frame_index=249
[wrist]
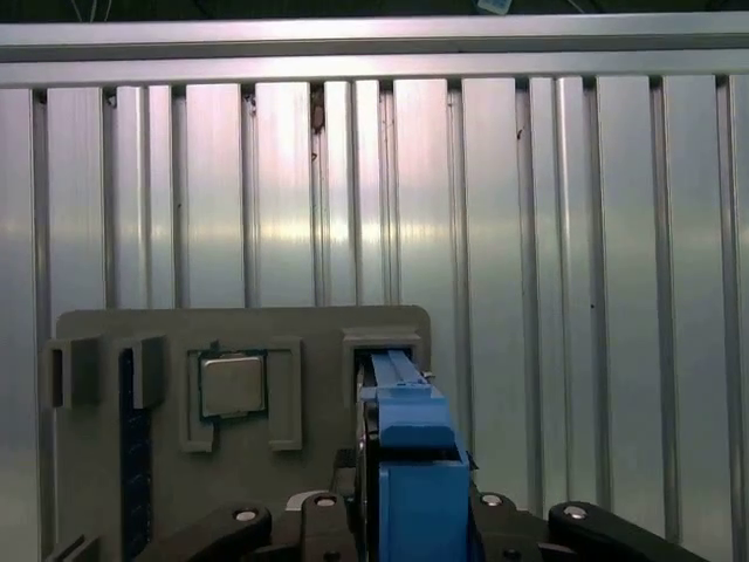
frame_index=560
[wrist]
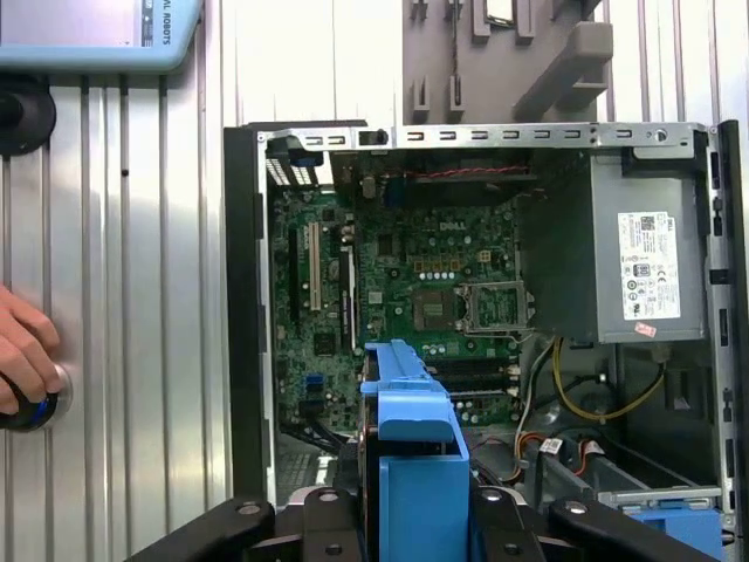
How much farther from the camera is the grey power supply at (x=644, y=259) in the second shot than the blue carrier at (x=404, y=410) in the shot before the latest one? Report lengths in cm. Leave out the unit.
20.8
